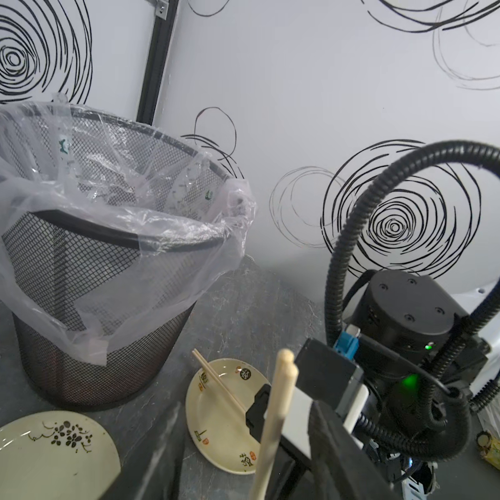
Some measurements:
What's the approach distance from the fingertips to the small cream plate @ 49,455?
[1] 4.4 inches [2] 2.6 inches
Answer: 1
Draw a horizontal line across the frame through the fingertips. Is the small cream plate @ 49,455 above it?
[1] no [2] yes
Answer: 1
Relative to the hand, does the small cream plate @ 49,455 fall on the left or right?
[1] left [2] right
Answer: 1
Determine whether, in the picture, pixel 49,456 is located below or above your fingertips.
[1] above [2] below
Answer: 2
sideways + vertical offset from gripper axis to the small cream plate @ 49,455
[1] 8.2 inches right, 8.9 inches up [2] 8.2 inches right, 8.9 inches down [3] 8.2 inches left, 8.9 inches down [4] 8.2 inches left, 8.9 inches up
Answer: 3
